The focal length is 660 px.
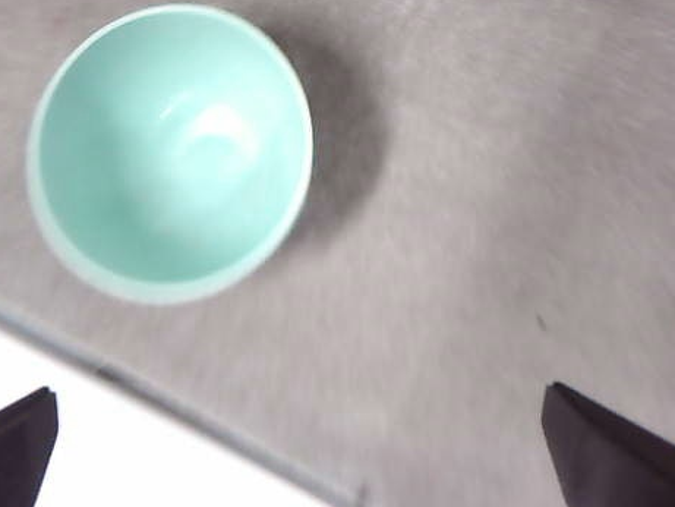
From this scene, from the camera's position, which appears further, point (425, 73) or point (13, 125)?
point (13, 125)

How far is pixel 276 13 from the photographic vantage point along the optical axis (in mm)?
317

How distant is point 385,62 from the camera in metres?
0.305

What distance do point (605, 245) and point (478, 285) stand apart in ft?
0.176

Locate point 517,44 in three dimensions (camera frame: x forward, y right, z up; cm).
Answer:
(29.5, 7.9, 9.2)

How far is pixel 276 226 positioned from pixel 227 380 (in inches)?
3.42

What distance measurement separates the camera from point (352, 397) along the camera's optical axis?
0.966ft

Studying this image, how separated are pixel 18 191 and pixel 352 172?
0.174 metres

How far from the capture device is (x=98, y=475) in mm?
312

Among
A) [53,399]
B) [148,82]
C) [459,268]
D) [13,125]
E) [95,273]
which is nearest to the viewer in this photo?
[53,399]

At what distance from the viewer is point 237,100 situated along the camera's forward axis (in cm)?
31.2

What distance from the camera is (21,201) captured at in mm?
333

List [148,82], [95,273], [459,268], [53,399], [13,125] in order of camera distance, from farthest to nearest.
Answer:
[13,125] → [148,82] → [459,268] → [95,273] → [53,399]

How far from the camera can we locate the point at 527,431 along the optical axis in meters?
0.281

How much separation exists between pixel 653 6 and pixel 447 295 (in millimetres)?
149

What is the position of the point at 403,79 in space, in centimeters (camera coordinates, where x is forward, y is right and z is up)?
(30.2, 3.0, 7.9)

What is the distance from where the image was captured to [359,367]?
0.295 m

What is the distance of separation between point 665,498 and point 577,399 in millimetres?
27

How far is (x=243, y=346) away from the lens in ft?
1.002

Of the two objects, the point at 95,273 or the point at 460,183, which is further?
the point at 460,183

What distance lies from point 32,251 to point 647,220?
0.286 m

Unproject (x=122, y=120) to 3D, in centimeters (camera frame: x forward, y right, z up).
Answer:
(31.5, -10.4, 6.4)

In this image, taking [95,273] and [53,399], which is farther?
[95,273]
